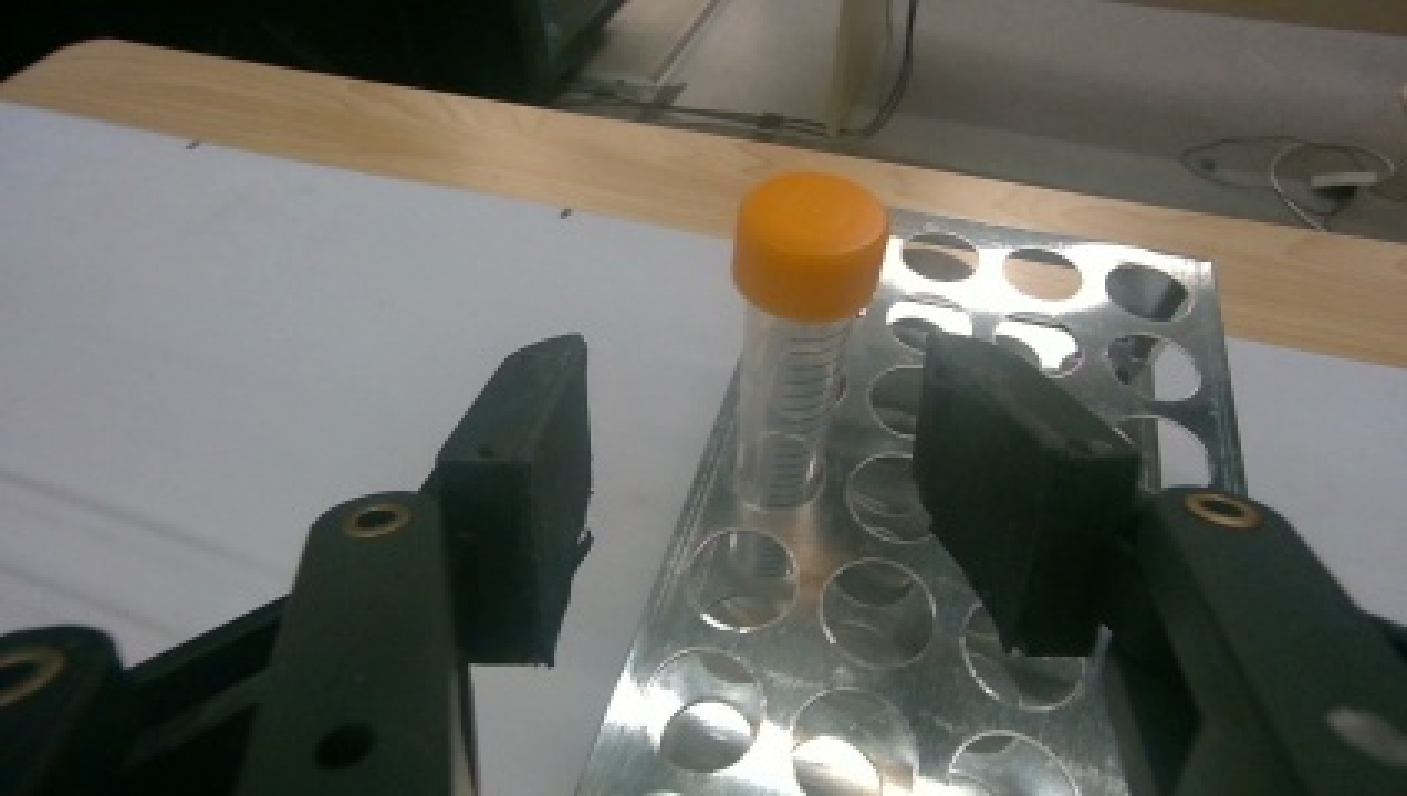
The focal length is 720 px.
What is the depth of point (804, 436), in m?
0.124
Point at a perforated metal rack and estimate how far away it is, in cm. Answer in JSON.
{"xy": [824, 678], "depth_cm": 11.5}
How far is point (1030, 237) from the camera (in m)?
0.181
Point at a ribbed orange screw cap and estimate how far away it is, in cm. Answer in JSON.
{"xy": [814, 223], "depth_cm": 9.5}
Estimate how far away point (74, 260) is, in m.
0.297
